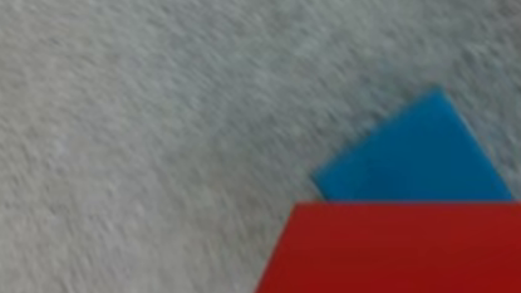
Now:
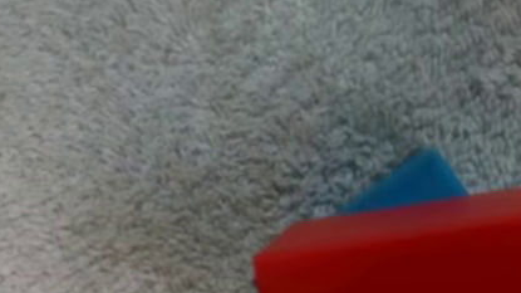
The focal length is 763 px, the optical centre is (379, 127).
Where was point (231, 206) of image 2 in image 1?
[284, 144]
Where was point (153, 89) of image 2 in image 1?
[229, 54]
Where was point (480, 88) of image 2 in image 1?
[470, 59]
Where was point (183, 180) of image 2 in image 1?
[249, 122]
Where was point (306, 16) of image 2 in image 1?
[342, 2]
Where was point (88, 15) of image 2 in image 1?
out of view
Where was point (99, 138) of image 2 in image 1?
[188, 89]
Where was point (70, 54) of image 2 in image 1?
[169, 27]
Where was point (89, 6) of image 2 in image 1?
out of view
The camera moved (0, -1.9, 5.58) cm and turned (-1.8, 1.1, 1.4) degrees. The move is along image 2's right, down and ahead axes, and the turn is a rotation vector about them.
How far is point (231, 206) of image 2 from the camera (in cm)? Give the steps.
Same point in image 1: (284, 144)
Lens distortion: small
Without the rotation = (284, 144) rotated by (1.8, -1.1, -1.4) degrees = (269, 123)
Shift in y = 123 - 206 = -83 px
Pixels from centre = 123 - 127 = -4 px
Depth = (focal length * move down - pixels from centre * move ahead) / shift = (763 * (-1.9) - (-4) * 5.58) / (-83) = (-1449.7 - (-22.32)) / (-83) = -1427.38 / (-83) = 17.2 cm
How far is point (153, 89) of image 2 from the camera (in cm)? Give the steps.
Same point in image 1: (229, 54)
Lens distortion: small
Without the rotation = (229, 54) rotated by (1.8, -1.1, -1.4) degrees = (211, 33)
Shift in x = 211 - 153 = 58 px
Pixels from centre = 211 - 379 = -168 px
Depth = (focal length * move right - pixels from centre * move ahead) / shift = (763 * 0 - (-168) * 5.58) / 58 = (0 - (-937.44)) / 58 = 937.44 / 58 = 16.2 cm
